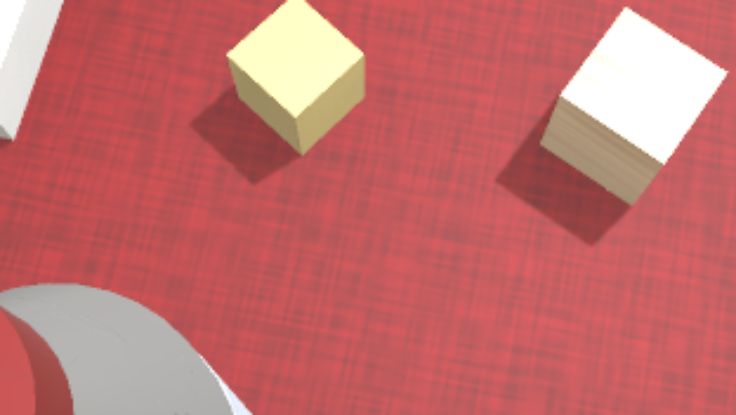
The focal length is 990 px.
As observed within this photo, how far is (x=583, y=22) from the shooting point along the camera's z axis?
29.5 centimetres

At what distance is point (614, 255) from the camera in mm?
270

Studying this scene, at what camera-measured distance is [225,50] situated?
0.956ft

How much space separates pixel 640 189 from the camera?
0.867 feet

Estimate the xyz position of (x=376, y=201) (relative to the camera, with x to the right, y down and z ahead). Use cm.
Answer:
(0.3, -0.1, 27.6)

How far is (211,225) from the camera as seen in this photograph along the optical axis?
0.274 m

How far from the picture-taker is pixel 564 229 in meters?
0.273

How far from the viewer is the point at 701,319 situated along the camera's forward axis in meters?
0.264

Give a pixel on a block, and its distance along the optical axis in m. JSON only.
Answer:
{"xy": [631, 104], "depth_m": 0.251}

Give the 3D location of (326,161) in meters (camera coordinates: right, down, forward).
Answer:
(-0.011, -0.013, 0.280)

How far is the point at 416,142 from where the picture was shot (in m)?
0.282
